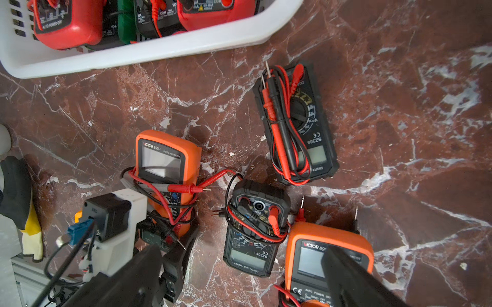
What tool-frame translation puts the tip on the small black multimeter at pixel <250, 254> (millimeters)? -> About 11 mm right, 114 mm down and 79 mm forward.
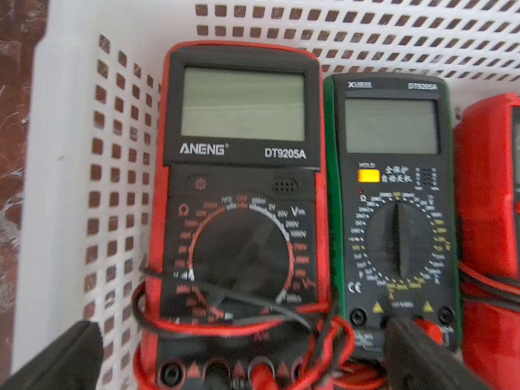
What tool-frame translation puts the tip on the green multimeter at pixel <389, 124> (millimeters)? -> About 97 mm right, 24 mm up and 124 mm forward.
